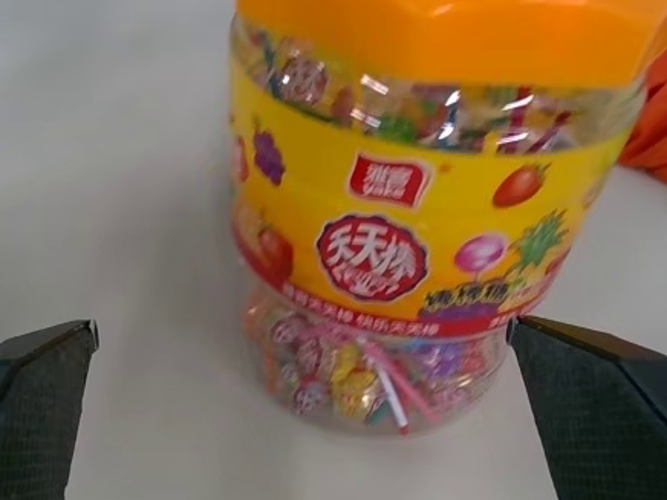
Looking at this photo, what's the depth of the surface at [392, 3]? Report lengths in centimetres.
15.1 cm
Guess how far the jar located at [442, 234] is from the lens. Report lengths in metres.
0.188 m
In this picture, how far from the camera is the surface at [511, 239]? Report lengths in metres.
0.194 m
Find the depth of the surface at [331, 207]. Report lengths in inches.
7.7 in
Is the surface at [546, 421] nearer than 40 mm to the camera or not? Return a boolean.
false
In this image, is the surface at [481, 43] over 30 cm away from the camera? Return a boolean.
false
